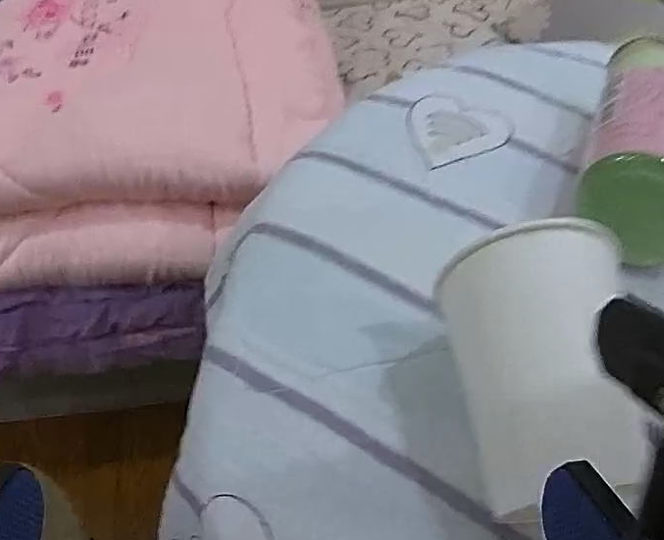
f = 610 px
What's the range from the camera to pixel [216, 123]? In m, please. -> 0.694 metres or so.
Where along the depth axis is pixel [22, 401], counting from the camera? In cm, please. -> It's roughly 93.4 centimetres from the lens.
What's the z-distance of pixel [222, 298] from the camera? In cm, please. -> 28.1 centimetres or so.
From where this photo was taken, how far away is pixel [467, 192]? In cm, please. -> It's 30.2 centimetres away.
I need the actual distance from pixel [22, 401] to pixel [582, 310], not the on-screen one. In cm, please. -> Around 99.8 centimetres, point to point.
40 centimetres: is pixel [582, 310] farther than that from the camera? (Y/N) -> N
